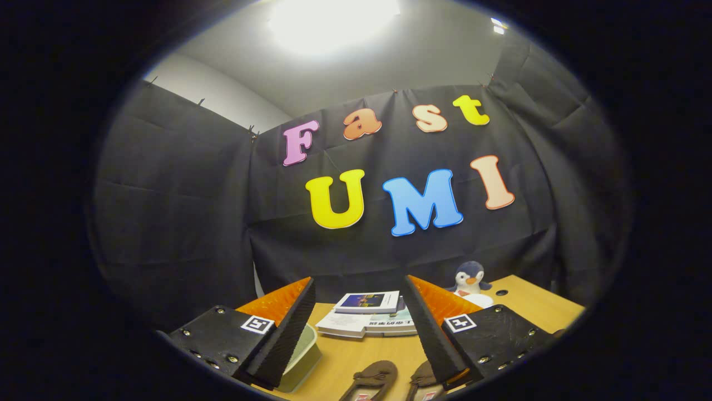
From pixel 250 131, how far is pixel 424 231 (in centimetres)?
151.5

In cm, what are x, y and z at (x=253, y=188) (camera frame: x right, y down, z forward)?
(-73.6, -14.9, 109.1)

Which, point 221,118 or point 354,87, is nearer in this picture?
point 221,118

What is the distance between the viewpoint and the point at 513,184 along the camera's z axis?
27.06 inches

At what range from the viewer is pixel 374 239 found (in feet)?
2.866

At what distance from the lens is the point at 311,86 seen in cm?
172.0

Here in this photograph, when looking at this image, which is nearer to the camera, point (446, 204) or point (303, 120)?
point (446, 204)

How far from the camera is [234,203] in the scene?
37.46 inches

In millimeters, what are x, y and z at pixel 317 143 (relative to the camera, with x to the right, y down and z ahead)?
(-272, -449, 1042)

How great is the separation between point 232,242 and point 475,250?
1.323 m

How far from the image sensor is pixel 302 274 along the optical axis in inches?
36.62

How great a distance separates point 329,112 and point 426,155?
0.726 m

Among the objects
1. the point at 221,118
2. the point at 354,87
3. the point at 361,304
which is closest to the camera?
the point at 361,304

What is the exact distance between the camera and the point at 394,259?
2.753 ft

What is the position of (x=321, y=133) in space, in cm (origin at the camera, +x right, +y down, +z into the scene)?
(-25.1, -53.2, 104.8)

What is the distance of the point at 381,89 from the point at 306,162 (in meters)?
1.796

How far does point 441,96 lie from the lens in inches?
34.13

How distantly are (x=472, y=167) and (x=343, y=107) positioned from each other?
90.5 centimetres

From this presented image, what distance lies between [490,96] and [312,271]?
1.719 m

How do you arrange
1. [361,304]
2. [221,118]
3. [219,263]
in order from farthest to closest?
[221,118] → [219,263] → [361,304]

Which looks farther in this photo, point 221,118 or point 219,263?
point 221,118

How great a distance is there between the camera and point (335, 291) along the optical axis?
2.866 feet

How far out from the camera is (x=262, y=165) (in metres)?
1.128
